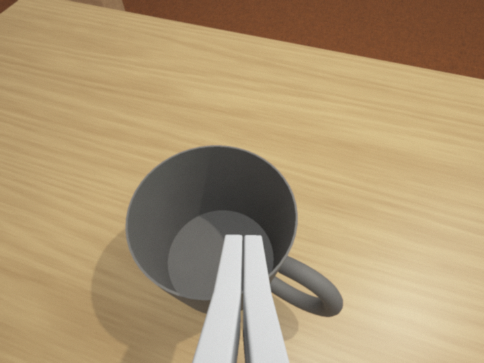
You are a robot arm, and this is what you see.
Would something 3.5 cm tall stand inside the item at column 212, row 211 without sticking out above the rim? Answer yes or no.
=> Yes
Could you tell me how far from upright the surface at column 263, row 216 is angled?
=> 6 deg
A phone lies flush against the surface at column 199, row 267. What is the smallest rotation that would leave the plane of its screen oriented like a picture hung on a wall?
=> 90 deg
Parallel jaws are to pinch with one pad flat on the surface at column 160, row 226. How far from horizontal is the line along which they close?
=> 6 deg
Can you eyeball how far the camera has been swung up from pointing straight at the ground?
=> 33 deg
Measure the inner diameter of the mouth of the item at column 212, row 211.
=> 8.7 cm
